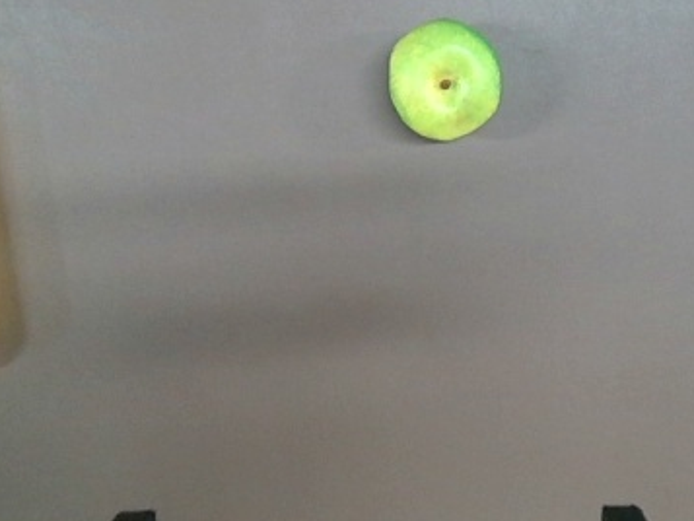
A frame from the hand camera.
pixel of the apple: (x=446, y=80)
